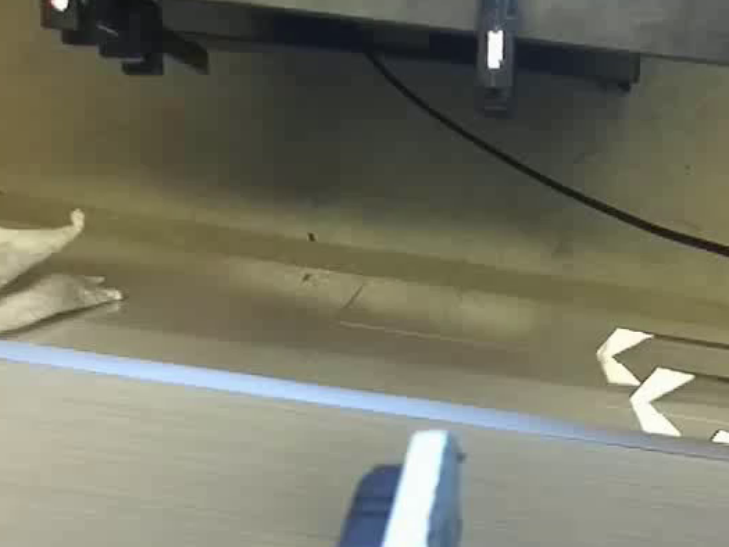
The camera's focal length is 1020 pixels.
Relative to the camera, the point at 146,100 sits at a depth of 149.1 cm.
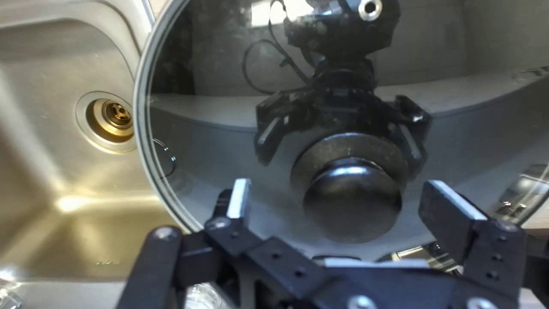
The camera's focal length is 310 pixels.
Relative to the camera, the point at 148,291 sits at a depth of 8.3 cm.
